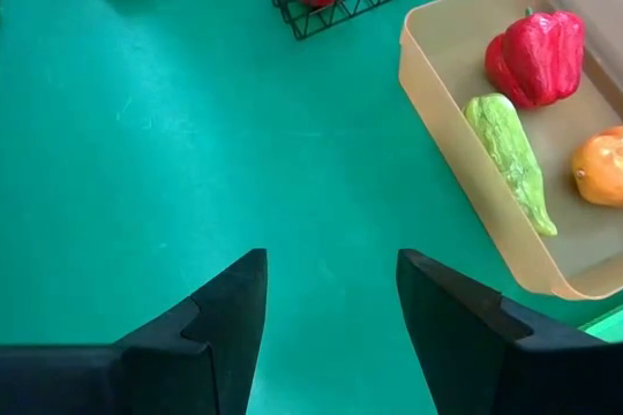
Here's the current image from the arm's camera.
[request] If the goal is alignment with the tan tray located at (614, 243), is the correct sideways move for the gripper right or left?
A) right
B) left
[reply] A
[request] Image-space vertical direction of the tan tray located at (614, 243) relative to the red pepper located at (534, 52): up or down?
A) down
B) up
[reply] A
[request] Which side of the red pepper are the jaws on in the picture, left or right?
A) right
B) left
[reply] B
